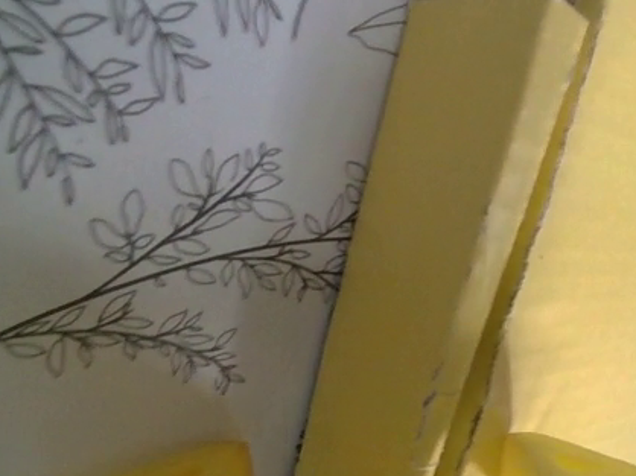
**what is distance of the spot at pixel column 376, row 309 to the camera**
9 cm

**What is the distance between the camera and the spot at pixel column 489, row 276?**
8 cm

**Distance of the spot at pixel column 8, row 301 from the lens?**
7 cm

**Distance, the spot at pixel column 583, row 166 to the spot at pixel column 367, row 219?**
3 cm

